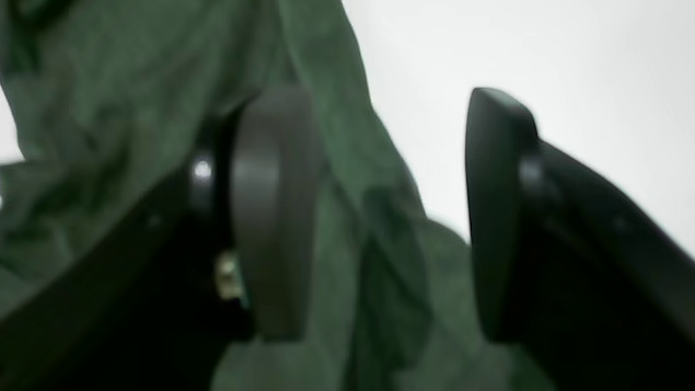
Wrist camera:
Of the spot at 657,287 and the spot at 69,141, the one farther from the camera is the spot at 69,141.
The scene depth at the spot at 327,9 is 19.5cm.
The spot at 371,372 appears at a camera distance of 15.4cm.
Seen from the camera, of the spot at 149,253 and the spot at 138,9 the further one is the spot at 138,9.
The estimated depth of the spot at 680,184 from the camera is 15.9cm.
The direct distance between the spot at 371,372 and the spot at 327,9 works out to 11.4cm.
The spot at 138,9 and the spot at 149,253 are 16.4cm apart.
The Euclidean distance from the spot at 657,287 to the spot at 69,141 measures 18.0cm.
